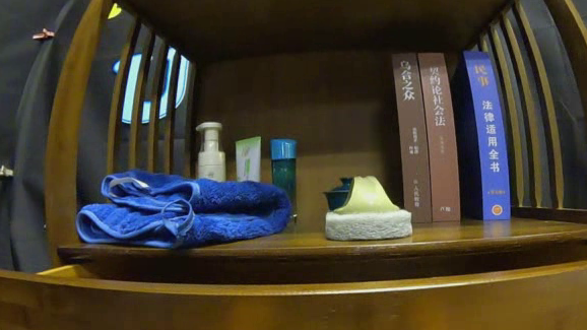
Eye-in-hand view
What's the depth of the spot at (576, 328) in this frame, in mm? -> 109mm
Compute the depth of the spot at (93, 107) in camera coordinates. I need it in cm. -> 104.5cm
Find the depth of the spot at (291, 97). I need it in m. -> 0.622m
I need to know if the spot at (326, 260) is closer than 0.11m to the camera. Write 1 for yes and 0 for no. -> 0
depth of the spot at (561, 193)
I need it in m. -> 0.293m
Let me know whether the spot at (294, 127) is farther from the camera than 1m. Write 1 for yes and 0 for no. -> 0
